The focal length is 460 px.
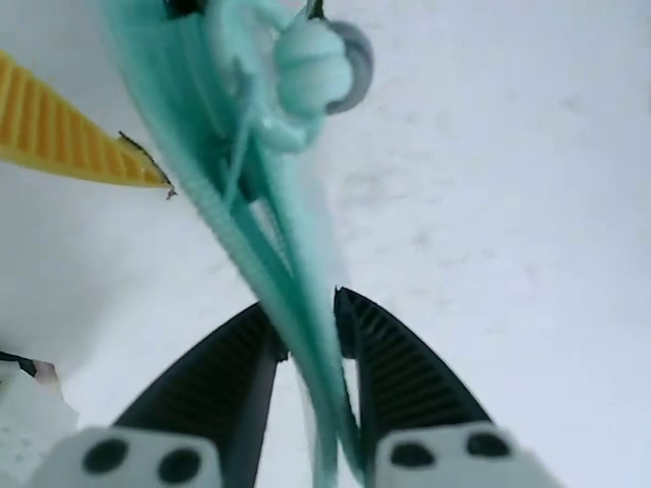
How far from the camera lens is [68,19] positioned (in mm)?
223

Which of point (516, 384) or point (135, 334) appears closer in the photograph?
point (135, 334)

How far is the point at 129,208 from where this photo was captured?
0.796 ft

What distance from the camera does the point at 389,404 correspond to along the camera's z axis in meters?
0.095

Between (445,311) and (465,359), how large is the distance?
41 millimetres

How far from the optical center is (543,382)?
14.10 inches

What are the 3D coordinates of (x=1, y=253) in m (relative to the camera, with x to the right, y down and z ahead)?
(-0.163, 0.005, 0.224)

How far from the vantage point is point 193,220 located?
254 millimetres

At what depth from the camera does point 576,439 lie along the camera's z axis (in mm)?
379

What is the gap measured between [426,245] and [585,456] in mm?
246

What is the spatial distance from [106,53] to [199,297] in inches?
5.29

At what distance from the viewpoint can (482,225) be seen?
318 mm

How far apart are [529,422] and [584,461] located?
0.256ft

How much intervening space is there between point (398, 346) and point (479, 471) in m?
0.040

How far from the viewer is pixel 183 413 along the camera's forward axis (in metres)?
0.092

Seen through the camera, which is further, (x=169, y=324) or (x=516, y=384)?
(x=516, y=384)

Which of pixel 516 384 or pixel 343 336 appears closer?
pixel 343 336

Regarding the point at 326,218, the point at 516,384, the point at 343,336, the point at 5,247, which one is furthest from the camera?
the point at 516,384

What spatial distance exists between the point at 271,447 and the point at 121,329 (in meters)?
0.117

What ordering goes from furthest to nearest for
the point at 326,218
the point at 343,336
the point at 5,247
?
the point at 326,218 → the point at 5,247 → the point at 343,336

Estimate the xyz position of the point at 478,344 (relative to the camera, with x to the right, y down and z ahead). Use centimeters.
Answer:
(10.3, 7.2, 33.1)

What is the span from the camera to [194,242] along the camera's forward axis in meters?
0.255

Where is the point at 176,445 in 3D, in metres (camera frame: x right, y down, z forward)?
(-0.027, 0.034, 0.078)
